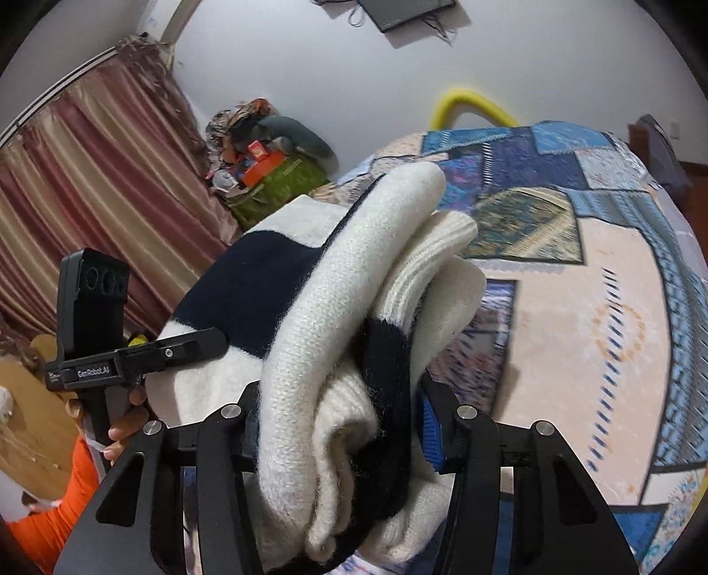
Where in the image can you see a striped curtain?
(89, 177)

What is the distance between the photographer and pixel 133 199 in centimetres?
126.4

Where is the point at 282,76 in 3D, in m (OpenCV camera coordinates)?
(-0.370, -1.294, 1.214)

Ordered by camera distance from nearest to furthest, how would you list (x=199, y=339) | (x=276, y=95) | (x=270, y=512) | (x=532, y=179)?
(x=270, y=512), (x=199, y=339), (x=532, y=179), (x=276, y=95)

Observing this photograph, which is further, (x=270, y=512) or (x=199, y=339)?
(x=199, y=339)

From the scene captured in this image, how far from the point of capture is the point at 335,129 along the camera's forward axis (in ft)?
4.693

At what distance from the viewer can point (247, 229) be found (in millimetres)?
1852

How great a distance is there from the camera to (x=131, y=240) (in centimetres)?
125.9

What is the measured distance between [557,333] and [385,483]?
0.183m

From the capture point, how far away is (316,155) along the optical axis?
1.547 m

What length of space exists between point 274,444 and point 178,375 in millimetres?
130

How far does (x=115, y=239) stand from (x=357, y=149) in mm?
1578

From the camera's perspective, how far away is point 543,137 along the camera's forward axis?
39.6 centimetres

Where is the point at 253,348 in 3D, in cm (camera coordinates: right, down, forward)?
(-5.1, 3.0, 14.4)

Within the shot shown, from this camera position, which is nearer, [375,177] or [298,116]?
[375,177]

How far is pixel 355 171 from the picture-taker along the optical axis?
2.360 ft

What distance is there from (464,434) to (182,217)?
74.22 inches

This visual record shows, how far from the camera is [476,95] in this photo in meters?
0.928

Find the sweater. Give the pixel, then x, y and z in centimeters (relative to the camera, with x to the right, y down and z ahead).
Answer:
[336,310], at (-0.2, 0.4, 7.6)
